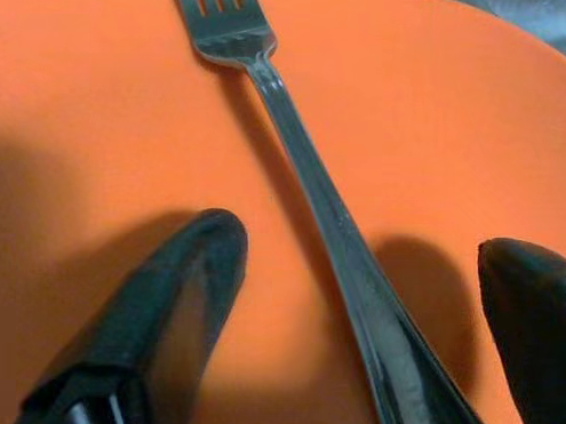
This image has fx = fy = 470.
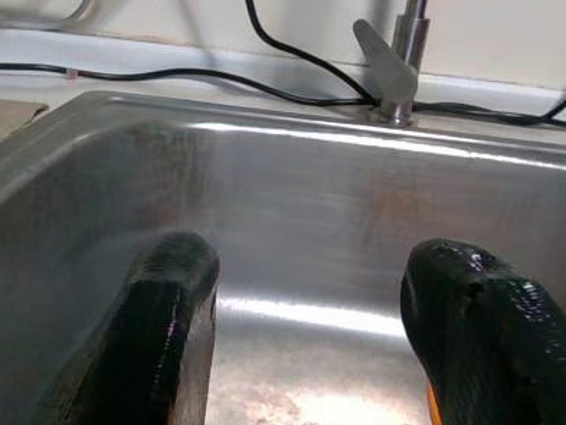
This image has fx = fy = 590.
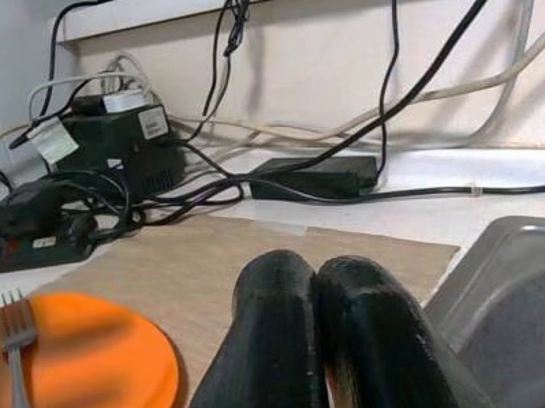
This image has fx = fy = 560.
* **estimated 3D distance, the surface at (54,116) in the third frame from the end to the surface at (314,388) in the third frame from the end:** 9.1 centimetres.
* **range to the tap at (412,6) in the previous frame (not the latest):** 45.8 centimetres.
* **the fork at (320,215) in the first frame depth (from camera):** 10.6 centimetres.
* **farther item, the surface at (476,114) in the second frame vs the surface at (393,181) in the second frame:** The surface at (476,114) in the second frame.
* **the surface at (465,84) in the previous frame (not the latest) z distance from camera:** 54.1 centimetres.
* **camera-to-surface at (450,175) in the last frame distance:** 52.3 centimetres.
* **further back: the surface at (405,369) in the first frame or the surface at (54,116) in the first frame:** The surface at (54,116) in the first frame.
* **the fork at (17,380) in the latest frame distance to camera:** 34.7 centimetres.
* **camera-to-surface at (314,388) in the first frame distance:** 9.2 centimetres.
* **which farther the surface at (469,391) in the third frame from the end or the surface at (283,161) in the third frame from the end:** The surface at (283,161) in the third frame from the end.
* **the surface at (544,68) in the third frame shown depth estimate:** 44.9 centimetres.
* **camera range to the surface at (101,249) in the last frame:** 57.0 centimetres.
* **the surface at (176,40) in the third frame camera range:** 68.7 centimetres.
